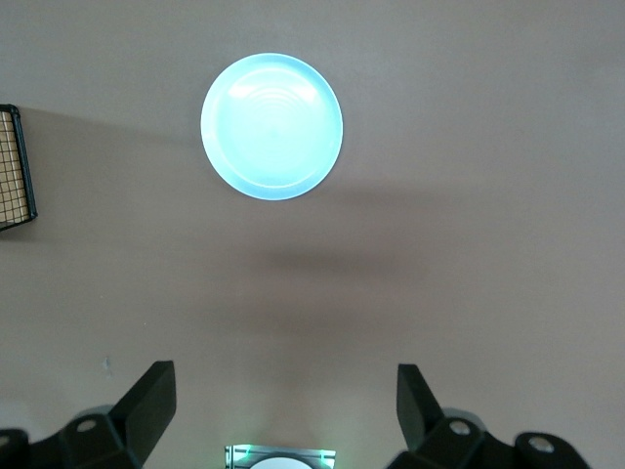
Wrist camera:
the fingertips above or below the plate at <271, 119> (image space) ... below
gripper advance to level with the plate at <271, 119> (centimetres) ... 35.9
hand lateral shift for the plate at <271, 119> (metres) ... left by 0.043
